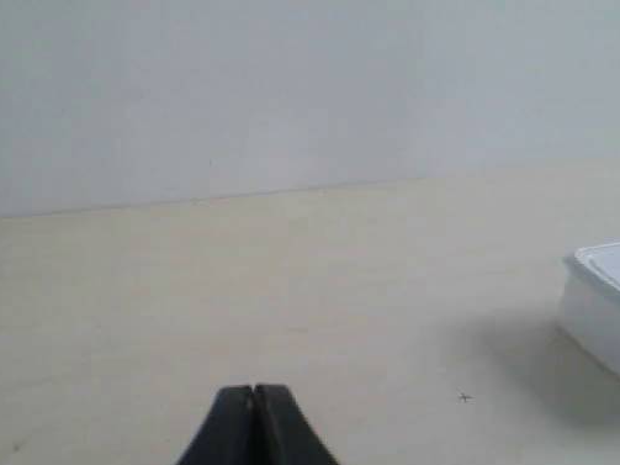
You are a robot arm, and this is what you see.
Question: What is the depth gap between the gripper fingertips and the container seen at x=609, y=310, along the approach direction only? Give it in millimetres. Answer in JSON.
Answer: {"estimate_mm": 317}

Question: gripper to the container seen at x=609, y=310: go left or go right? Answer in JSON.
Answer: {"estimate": "right"}

